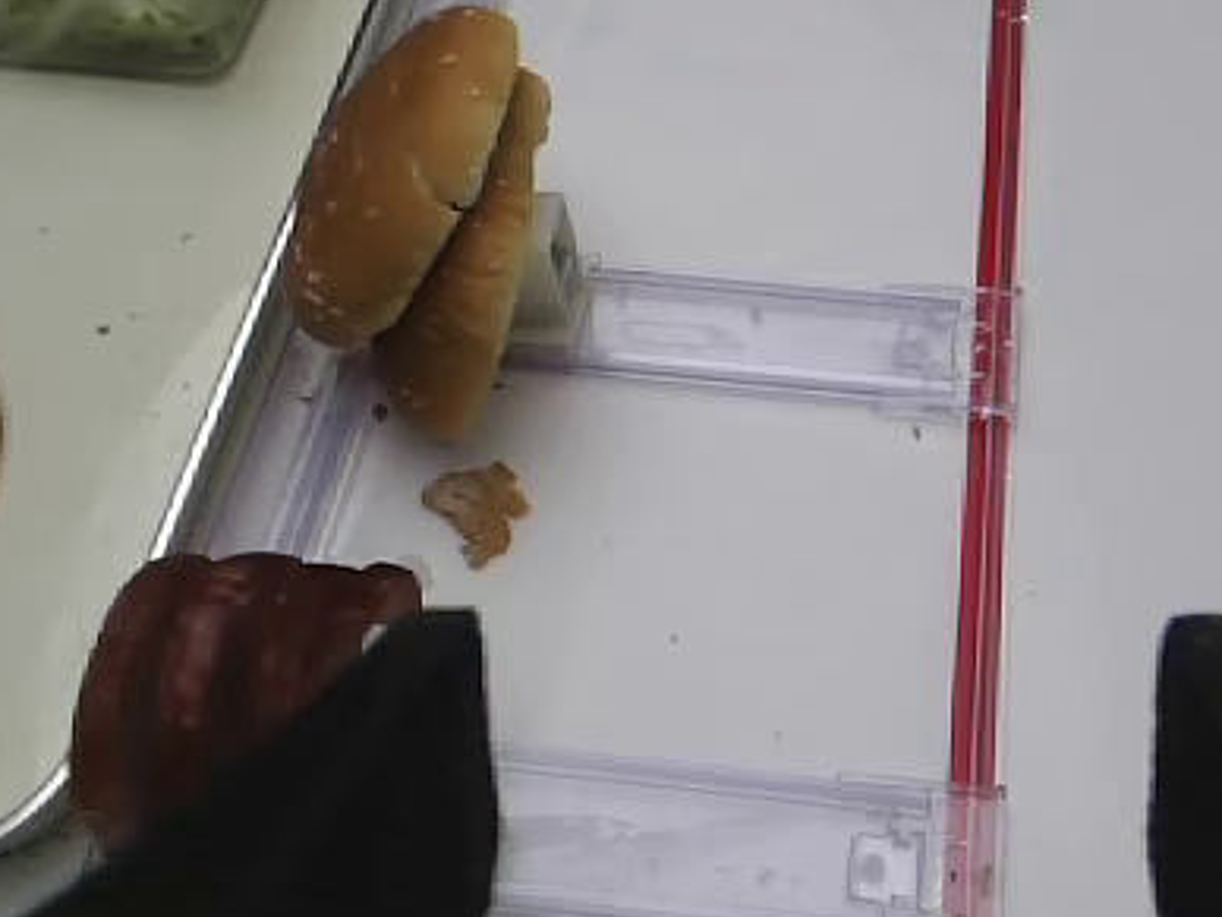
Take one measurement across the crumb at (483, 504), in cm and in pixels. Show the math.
Real size ≈ 1.8 cm
Endpoints: (456, 525), (519, 478)
Apparent size = √((519 − 456)² + (525 − 478)²) = 79 px
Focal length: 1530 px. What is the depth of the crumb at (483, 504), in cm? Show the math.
Distance from the camera = focal length × real size / apparent size = 1530 × 1.8 / 79 = 34.9 cm
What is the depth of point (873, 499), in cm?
37.7
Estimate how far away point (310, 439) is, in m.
0.39
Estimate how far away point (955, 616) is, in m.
0.36
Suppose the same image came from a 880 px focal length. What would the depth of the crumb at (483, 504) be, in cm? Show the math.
Distance from the camera = focal length × real size / apparent size = 880 × 1.8 / 79 = 20.1 cm
